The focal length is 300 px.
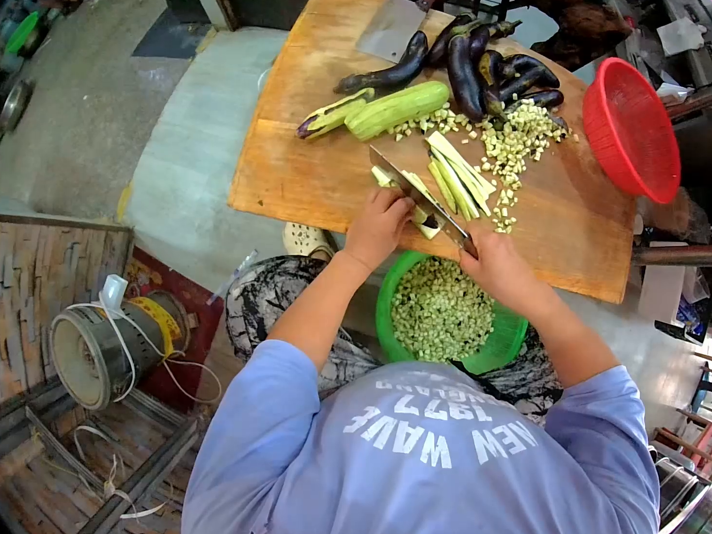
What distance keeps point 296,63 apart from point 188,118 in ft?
1.952

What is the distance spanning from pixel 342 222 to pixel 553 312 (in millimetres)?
331

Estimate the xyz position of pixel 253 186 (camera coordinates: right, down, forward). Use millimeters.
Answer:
(-170, -132, 459)

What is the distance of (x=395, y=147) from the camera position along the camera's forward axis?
461mm

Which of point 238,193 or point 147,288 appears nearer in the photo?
point 238,193

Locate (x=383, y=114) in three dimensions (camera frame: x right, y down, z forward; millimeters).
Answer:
(38, -227, 401)

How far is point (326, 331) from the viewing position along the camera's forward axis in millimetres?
382

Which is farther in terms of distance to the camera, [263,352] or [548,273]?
[548,273]

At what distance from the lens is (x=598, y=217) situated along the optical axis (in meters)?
0.485

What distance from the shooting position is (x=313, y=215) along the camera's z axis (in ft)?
1.534

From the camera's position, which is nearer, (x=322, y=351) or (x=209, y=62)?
(x=322, y=351)

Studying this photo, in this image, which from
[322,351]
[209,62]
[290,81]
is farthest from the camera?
[209,62]

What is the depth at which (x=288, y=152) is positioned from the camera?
0.455m

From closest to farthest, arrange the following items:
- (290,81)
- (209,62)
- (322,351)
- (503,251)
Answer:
1. (503,251)
2. (322,351)
3. (290,81)
4. (209,62)

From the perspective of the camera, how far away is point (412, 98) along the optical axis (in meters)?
0.401

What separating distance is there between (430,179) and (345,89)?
209 mm

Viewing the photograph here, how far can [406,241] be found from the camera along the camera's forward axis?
47.2cm

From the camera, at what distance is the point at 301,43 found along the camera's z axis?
17.40 inches

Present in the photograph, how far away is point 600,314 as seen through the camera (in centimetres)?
86.6

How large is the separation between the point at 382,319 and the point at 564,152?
51.9cm

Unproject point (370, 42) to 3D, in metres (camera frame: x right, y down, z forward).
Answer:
(0.019, -0.426, 0.448)

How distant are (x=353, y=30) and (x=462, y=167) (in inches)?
13.72

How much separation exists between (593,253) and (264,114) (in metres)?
0.713
